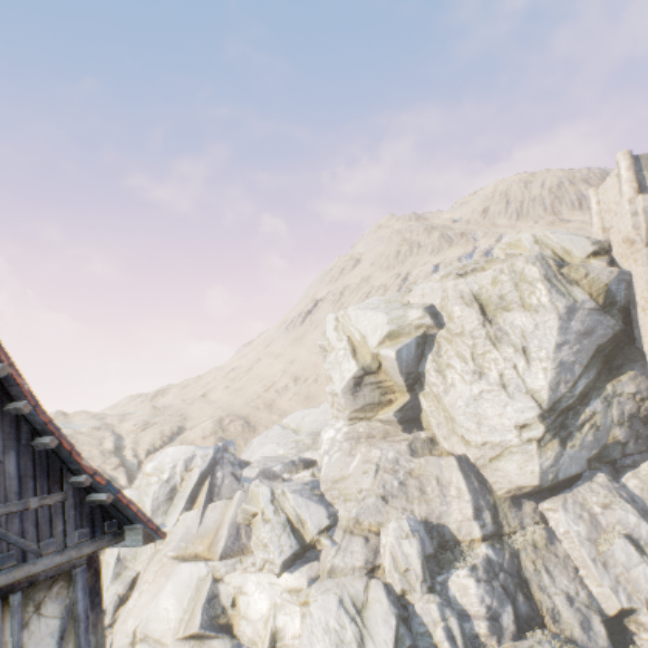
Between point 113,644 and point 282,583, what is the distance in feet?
29.2

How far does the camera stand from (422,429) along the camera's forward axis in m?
32.5

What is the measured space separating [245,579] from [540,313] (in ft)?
74.5

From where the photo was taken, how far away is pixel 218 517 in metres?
29.7

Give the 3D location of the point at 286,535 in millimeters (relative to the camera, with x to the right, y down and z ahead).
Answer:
(-2028, 11882, 26590)

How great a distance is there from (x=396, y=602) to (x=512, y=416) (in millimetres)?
12049

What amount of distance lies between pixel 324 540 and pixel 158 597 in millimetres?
9285

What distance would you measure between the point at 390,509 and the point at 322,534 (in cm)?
412

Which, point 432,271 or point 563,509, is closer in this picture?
point 563,509

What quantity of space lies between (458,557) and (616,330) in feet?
53.8

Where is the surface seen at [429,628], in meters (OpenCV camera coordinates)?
(4.91, 14.19, 21.58)

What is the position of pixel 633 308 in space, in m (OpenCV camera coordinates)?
(19.26, -0.83, 30.42)

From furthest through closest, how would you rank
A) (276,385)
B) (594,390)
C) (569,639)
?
(276,385) → (594,390) → (569,639)

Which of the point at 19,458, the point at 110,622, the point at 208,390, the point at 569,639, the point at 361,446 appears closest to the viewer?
the point at 19,458

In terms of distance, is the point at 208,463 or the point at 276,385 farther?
the point at 276,385

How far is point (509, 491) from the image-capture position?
2747 cm

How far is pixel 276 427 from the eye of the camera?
44.2 metres

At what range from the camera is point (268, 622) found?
77.3 feet

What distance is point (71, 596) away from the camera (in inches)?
199

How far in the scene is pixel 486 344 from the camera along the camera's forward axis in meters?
30.3

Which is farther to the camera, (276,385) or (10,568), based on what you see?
(276,385)

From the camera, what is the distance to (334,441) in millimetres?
33690

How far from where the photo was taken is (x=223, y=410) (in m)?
58.9
